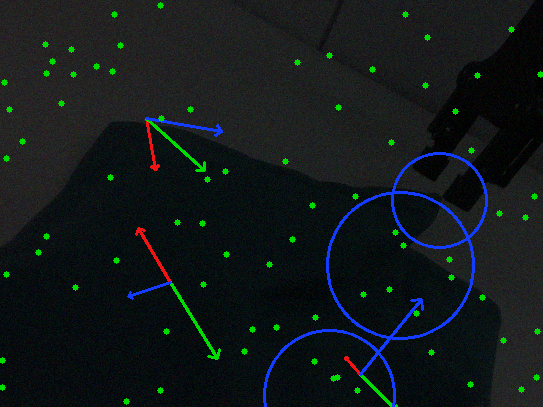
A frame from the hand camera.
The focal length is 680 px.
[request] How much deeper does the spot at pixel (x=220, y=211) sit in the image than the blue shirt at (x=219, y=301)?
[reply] 65 mm.
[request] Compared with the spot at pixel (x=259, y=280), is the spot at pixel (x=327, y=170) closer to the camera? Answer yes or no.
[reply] No.
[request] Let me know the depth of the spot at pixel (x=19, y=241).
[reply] 337 mm.
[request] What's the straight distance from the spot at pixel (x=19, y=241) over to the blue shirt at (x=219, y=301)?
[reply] 101 mm.
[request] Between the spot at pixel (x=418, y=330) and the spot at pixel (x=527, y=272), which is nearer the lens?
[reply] The spot at pixel (x=418, y=330).
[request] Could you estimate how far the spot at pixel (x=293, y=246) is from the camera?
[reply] 403 mm.
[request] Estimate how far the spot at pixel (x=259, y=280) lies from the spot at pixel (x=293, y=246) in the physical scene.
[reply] 44 mm.
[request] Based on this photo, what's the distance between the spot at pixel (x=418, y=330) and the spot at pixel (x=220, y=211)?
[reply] 135 mm.
